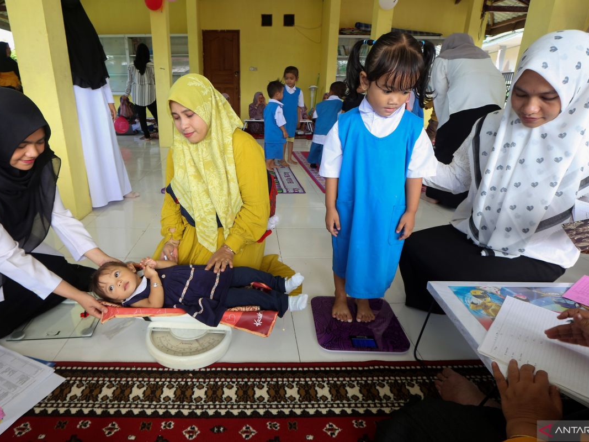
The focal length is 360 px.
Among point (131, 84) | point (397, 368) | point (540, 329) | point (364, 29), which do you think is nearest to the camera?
point (540, 329)

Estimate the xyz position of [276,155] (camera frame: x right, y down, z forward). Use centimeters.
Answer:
(-25, -87, 483)

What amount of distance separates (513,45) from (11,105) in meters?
13.6

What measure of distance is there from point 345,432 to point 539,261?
108cm

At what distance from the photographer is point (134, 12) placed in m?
8.67

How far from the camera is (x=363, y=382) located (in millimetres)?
1385

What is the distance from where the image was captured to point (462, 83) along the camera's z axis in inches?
116

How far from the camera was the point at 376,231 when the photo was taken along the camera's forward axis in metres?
1.48

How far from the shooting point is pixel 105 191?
3180 millimetres

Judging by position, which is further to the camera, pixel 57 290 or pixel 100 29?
pixel 100 29

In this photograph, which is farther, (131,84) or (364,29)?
(364,29)

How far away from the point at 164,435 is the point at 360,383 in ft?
2.32

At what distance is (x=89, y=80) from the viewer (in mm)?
2913

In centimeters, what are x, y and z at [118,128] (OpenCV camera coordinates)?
(-340, -179, 695)

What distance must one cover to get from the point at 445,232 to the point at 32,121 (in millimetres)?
1796

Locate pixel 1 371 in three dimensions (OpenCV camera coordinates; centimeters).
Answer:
(-109, 56, 133)

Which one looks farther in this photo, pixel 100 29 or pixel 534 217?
pixel 100 29

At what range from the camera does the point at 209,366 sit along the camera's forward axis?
1.44 metres

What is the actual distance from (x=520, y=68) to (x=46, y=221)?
198cm

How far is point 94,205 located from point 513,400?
321 centimetres

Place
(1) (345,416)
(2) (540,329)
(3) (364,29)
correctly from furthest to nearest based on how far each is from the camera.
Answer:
(3) (364,29)
(1) (345,416)
(2) (540,329)

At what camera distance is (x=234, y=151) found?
1.59 m

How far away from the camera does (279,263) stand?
79.9 inches
